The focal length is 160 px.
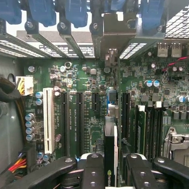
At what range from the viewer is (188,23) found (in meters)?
0.124

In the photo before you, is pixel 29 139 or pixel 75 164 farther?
pixel 29 139

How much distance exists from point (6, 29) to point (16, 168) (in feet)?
0.505

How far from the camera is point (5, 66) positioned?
18.4 centimetres

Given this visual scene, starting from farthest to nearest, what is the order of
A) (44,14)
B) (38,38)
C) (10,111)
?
(10,111) → (38,38) → (44,14)

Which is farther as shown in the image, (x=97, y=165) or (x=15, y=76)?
(x=15, y=76)

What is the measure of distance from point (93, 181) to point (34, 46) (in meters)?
0.119

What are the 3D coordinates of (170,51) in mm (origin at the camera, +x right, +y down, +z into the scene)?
(96, -54, 189)

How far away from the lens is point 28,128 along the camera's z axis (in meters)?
0.211

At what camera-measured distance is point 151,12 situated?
0.083m

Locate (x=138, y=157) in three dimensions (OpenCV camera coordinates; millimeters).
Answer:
(31, 44, 105)

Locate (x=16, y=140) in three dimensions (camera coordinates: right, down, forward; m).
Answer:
(-0.101, 0.060, 0.205)

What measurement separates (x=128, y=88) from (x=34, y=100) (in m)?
0.127

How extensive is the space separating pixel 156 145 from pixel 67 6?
0.201 meters

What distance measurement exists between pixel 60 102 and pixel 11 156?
88 millimetres

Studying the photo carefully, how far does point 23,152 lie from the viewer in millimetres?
198

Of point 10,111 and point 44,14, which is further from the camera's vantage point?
point 10,111

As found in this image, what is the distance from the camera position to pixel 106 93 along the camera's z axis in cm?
21.0

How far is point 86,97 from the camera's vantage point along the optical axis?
211 millimetres

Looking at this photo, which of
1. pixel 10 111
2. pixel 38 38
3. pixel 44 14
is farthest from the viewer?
pixel 10 111

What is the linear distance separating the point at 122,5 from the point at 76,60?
126mm

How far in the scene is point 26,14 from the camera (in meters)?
0.095

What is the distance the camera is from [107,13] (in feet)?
0.309
